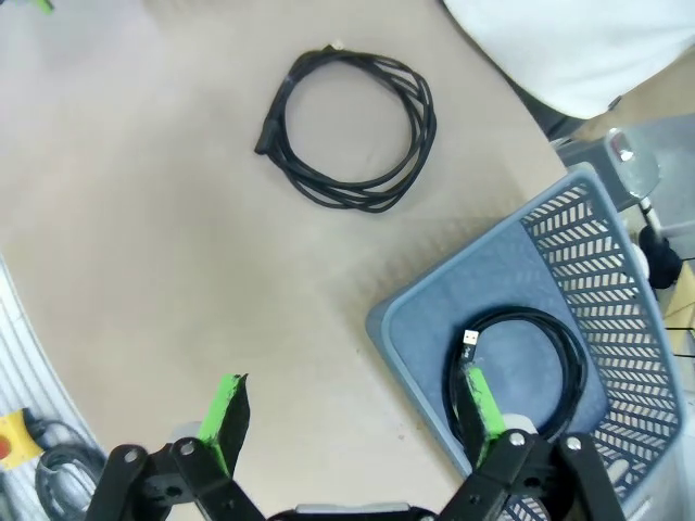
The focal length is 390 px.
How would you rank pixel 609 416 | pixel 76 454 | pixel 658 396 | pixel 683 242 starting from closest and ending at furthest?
pixel 658 396
pixel 609 416
pixel 76 454
pixel 683 242

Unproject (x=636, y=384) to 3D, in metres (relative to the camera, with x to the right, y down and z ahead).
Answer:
(0.315, 0.127, 0.334)

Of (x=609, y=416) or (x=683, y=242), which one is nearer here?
(x=609, y=416)

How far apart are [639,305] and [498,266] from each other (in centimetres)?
15.1

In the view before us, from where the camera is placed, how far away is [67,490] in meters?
0.411

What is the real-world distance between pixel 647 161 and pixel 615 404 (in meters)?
1.102

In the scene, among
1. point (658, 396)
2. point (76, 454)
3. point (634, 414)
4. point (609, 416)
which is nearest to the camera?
point (658, 396)

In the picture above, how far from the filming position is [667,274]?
4.323 ft

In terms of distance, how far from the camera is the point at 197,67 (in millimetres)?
360

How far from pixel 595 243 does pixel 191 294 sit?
37.4 centimetres

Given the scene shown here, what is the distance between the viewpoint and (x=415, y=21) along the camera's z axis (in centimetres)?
40.1

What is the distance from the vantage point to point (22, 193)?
1.056 feet

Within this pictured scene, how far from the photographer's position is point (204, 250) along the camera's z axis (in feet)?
1.141

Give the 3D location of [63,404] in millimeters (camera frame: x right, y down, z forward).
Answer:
(-403, 192, 429)

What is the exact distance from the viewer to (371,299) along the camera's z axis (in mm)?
367

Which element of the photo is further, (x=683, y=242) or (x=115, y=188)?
(x=683, y=242)

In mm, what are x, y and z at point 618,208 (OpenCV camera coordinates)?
(889, -196, 1071)

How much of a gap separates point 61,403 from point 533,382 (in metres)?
0.613

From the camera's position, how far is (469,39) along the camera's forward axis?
410 millimetres

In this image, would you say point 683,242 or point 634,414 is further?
point 683,242

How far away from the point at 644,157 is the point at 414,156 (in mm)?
1177

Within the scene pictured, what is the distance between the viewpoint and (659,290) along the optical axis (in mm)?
1368

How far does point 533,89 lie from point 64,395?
735 millimetres
